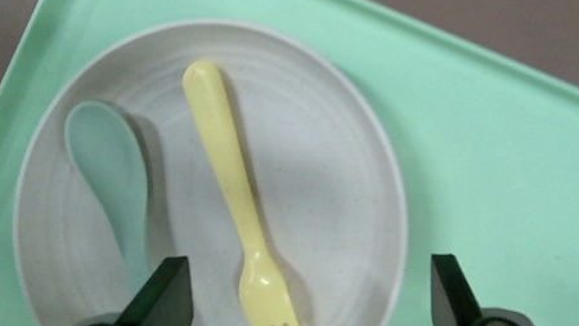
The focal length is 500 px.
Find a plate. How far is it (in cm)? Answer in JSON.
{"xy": [319, 157], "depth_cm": 25.3}
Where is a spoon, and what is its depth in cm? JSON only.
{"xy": [102, 142], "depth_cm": 24.9}
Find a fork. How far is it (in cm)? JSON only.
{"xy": [261, 286], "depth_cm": 24.2}
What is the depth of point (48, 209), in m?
0.26
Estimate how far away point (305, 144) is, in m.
0.25
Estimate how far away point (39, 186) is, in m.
0.25
